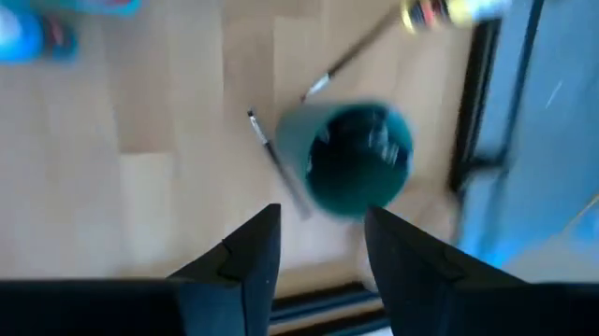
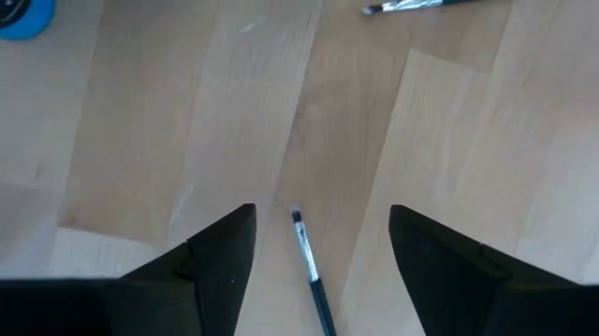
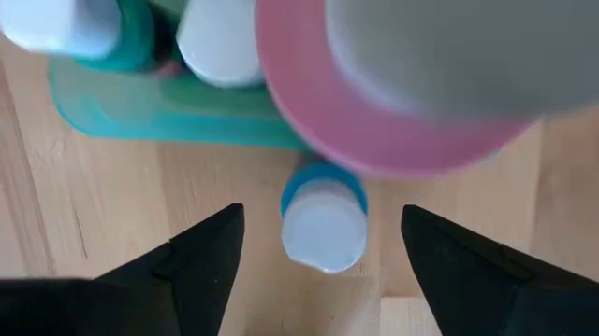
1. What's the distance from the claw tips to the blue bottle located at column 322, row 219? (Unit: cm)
1.8 cm
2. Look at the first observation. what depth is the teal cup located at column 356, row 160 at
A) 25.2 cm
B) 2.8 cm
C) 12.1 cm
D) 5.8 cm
A
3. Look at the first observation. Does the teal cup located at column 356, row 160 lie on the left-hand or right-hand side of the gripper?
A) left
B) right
B
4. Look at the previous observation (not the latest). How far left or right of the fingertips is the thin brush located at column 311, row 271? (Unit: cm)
0.4 cm left
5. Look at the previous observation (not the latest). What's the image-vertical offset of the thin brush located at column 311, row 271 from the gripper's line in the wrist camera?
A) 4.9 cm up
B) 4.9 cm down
B
